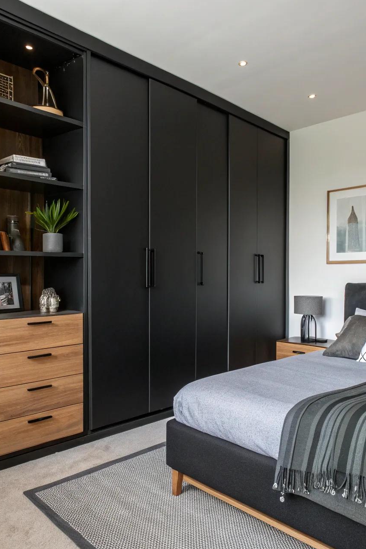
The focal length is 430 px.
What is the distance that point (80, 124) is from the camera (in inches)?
111

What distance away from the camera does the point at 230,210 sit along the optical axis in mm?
4004

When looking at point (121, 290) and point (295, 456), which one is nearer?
point (295, 456)

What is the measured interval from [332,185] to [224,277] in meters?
1.54

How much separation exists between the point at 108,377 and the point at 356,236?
272 centimetres

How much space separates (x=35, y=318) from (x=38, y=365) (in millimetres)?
290

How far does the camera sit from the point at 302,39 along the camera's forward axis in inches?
114

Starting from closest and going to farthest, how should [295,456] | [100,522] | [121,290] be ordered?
[295,456], [100,522], [121,290]

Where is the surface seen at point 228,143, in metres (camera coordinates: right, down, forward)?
(0.42, -1.22, 4.00)

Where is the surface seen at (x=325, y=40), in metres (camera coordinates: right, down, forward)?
(0.95, -1.57, 2.90)

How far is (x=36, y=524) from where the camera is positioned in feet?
6.27

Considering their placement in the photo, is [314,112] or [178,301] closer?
[178,301]

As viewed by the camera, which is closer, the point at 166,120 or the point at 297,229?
the point at 166,120

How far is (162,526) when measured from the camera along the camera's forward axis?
1902 mm

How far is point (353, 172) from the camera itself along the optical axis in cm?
423

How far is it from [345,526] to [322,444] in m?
0.27

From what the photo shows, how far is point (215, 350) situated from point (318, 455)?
2.25 metres

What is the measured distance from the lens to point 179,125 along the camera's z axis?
3.49 meters

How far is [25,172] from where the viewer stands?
2657 mm

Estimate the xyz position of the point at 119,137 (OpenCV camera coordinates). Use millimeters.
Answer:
(-449, -964, 3024)

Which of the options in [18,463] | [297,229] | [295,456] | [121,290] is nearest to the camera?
[295,456]

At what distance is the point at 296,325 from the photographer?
4.73 meters

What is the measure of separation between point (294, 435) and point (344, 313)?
263cm
